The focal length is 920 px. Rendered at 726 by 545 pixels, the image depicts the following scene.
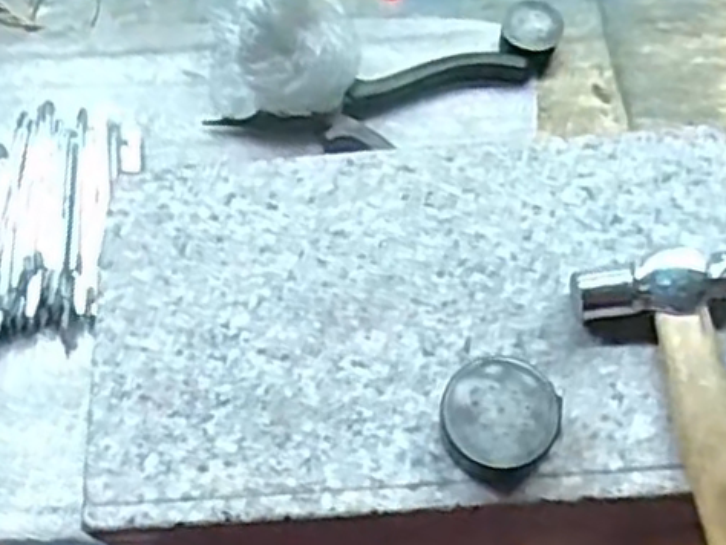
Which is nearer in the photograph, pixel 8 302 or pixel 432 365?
pixel 432 365

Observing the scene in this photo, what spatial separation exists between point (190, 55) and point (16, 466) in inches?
8.85

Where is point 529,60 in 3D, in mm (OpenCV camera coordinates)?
(83, -106, 464)

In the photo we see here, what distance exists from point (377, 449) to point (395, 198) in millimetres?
98

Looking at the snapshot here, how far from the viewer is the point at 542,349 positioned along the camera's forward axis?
0.327 metres

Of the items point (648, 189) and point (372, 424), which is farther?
point (648, 189)

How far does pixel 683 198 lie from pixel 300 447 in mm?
171

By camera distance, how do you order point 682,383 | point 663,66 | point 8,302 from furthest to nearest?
point 663,66 → point 8,302 → point 682,383

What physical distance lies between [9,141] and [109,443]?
0.632 feet

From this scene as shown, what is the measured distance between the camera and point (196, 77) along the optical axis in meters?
0.475

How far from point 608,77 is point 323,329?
0.226 meters

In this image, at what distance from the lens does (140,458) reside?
31.8cm

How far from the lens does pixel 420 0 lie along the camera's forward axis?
502 millimetres

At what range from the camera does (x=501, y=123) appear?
459 millimetres

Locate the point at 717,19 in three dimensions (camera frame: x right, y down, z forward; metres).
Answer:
(0.183, -0.131, 0.479)

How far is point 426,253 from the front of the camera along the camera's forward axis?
0.345m

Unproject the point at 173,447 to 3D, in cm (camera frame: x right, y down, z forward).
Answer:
(-6.6, 6.1, 31.9)

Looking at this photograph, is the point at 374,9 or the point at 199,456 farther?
the point at 374,9

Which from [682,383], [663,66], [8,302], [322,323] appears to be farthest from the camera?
[663,66]

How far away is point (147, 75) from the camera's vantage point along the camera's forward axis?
1.579ft

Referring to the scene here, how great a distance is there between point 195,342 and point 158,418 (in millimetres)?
31

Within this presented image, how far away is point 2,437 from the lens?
0.404 meters

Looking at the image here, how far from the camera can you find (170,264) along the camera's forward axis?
13.69 inches
